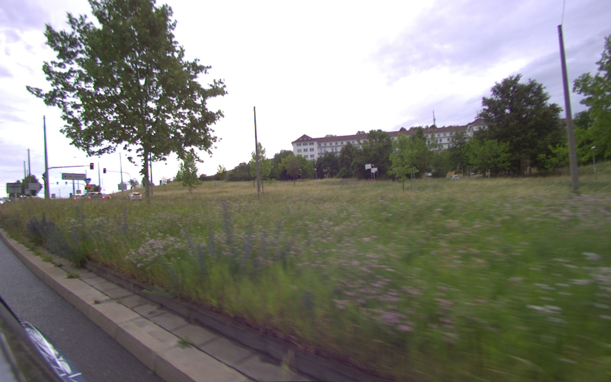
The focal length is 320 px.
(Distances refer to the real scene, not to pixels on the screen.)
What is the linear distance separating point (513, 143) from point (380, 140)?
95.1 ft

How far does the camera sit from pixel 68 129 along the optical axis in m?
13.9

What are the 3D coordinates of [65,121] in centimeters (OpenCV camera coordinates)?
(-978, -276, 1316)

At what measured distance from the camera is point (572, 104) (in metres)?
18.7

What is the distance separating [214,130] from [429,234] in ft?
44.2

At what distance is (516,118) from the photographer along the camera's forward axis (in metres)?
44.7

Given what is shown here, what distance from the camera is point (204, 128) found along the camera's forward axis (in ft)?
48.5

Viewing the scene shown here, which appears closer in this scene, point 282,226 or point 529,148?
point 282,226

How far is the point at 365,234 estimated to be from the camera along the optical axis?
5338 mm

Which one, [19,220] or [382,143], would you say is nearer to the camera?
[19,220]

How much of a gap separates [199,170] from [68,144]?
1901 inches

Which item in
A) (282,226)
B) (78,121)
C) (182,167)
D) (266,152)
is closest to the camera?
(282,226)

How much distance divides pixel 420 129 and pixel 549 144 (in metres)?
30.6

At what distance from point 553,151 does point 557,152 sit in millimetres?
1954

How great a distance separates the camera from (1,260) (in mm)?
7703

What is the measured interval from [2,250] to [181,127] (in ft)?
25.8

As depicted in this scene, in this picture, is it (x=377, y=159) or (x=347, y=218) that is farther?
(x=377, y=159)

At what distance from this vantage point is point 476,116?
50.5 m

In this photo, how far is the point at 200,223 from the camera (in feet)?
23.3

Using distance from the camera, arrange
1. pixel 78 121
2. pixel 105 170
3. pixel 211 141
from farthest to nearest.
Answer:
pixel 105 170 > pixel 211 141 > pixel 78 121

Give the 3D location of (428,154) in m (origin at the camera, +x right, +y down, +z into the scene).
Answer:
(18.68, -5.10, 46.59)

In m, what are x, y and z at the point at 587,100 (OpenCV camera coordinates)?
(18.69, -5.67, 20.73)

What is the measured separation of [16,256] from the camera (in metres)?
7.88
